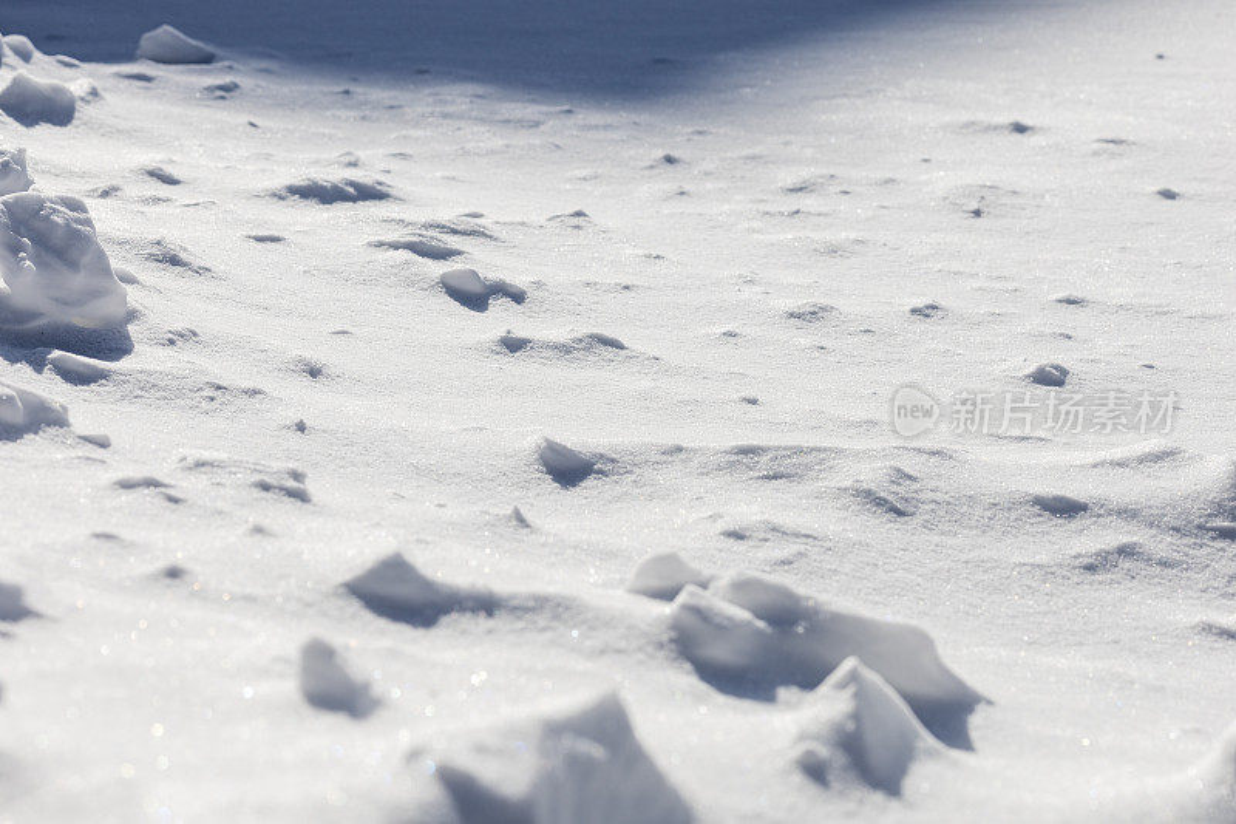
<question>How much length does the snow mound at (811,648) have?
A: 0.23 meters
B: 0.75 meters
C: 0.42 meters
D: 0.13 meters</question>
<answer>A</answer>
